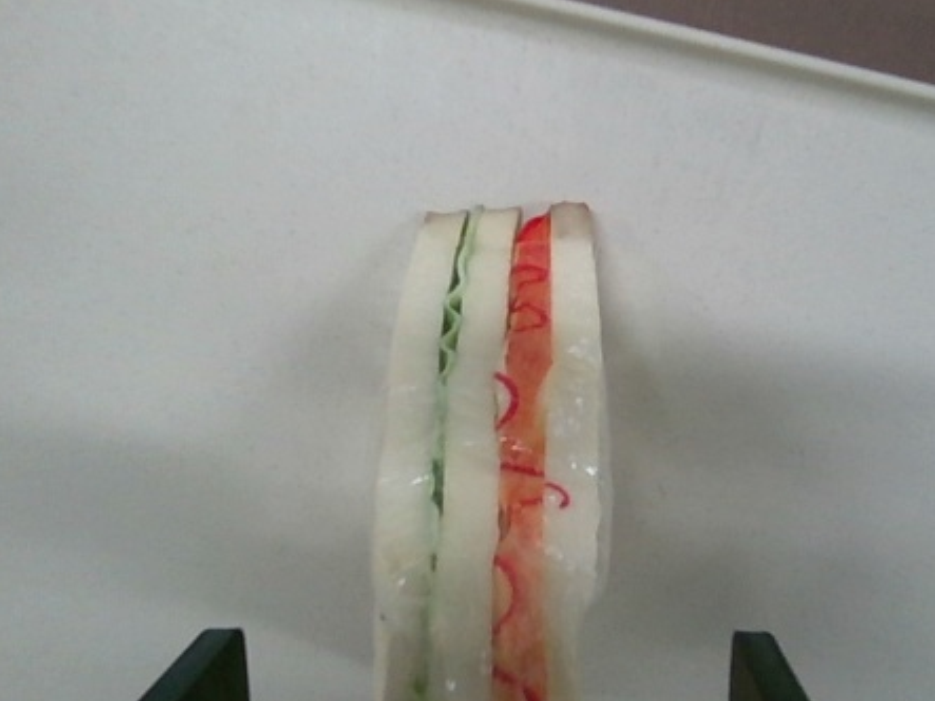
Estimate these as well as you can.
The in-plane displacement between the gripper axis and the tray near 129,222 amounts to 107 mm to the left and 85 mm up.
The gripper's remaining advance to be level with the tray near 129,222 is 81 mm.
